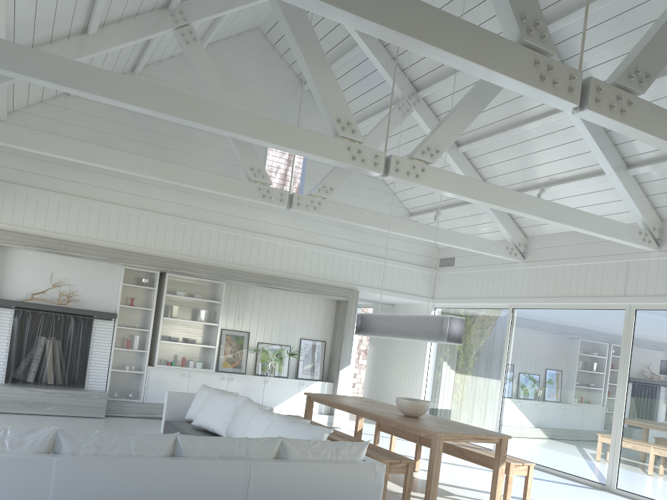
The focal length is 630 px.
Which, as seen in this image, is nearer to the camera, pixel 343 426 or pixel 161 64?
pixel 161 64

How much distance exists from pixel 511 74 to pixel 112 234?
23.1 ft

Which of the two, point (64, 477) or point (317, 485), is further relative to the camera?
point (317, 485)

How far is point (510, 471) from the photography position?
6.10 meters

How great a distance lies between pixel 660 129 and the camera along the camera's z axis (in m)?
4.34

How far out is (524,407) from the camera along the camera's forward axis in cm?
927

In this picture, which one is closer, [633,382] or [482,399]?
[633,382]

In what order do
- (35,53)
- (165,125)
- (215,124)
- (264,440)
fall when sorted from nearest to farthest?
(264,440)
(35,53)
(215,124)
(165,125)

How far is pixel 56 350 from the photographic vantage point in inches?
348

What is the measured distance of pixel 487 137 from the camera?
8.82 metres

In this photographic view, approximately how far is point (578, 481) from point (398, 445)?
268 centimetres

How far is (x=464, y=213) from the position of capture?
417 inches

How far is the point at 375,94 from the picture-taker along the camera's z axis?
987 centimetres

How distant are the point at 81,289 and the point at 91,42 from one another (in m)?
3.56

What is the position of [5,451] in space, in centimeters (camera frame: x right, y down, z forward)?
(-192, 118, 360)

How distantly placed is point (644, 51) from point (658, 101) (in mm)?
2859

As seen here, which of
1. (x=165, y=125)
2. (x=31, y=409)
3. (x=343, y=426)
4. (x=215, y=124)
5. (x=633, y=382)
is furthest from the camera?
(x=343, y=426)

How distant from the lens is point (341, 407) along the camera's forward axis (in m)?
7.28

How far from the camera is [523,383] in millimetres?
9388

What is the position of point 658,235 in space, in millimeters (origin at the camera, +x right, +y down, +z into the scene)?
(4024, -175, 7821)

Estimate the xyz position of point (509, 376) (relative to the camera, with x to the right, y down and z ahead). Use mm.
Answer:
(2763, 1974, 9671)

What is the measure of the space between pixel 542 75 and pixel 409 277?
25.9 feet

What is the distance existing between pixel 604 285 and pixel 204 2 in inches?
243
